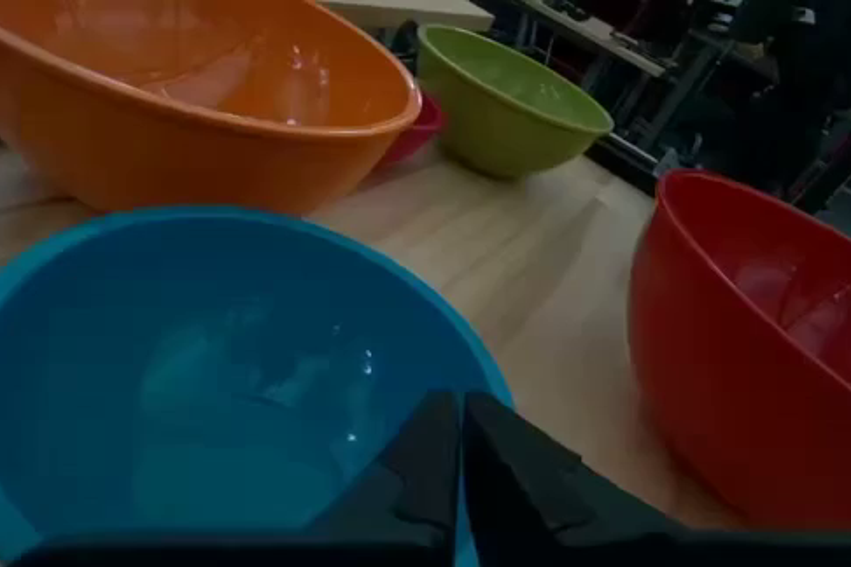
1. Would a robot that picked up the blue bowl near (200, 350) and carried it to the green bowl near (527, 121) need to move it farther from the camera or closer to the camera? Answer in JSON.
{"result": "farther"}
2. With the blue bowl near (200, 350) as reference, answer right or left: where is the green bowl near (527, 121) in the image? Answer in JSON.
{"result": "right"}
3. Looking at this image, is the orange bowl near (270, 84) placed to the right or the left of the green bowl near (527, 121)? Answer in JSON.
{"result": "left"}
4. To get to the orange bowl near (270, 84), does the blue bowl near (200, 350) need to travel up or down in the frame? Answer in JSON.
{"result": "up"}
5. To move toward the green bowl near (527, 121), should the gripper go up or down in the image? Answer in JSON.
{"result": "up"}
